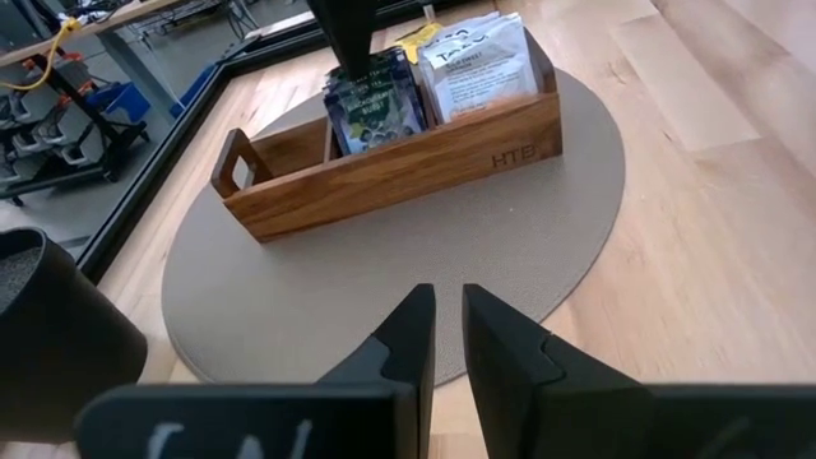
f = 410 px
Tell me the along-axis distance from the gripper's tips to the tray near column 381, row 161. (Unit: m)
0.184

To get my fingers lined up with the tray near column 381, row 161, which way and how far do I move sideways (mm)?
left: 31

